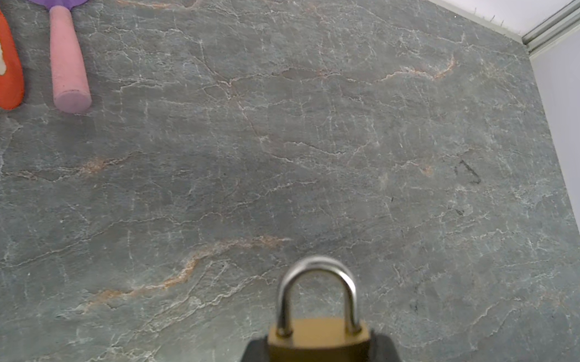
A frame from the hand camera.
Is point (x=486, y=86) less than 59 inches away from where the picture was taken?
1: No
2: Yes
2
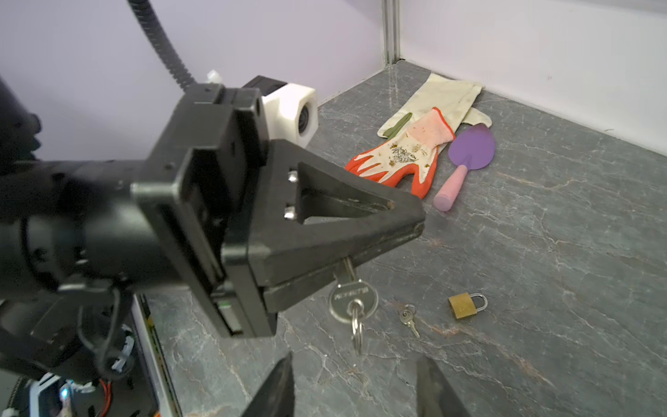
Is point (x=41, y=261) less than 9 inches away from where the picture was taken?
1: No
2: Yes
2
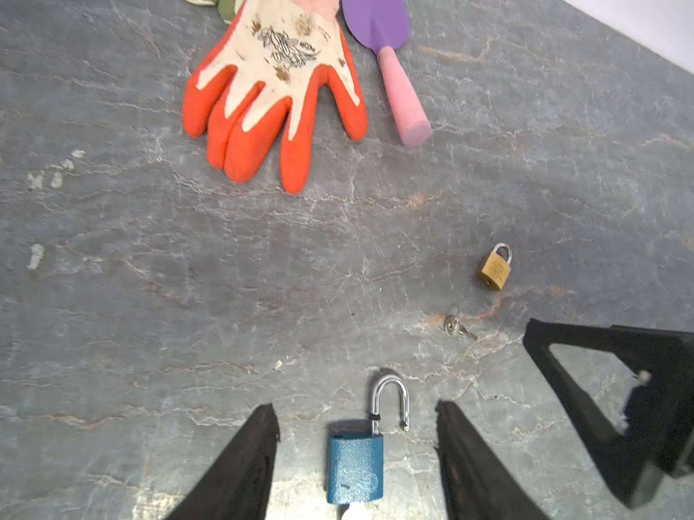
Is point (x=239, y=128) less than 20 inches away from where the picture was taken?
1: No
2: Yes
2
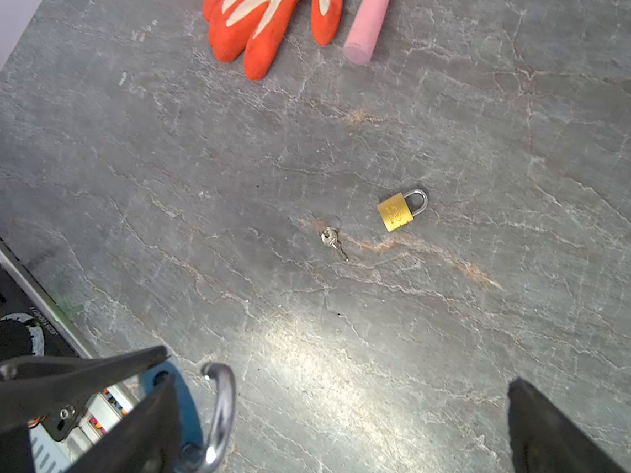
Is point (x=176, y=92) less than 20 inches away from where the picture was taken?
1: No
2: Yes
2
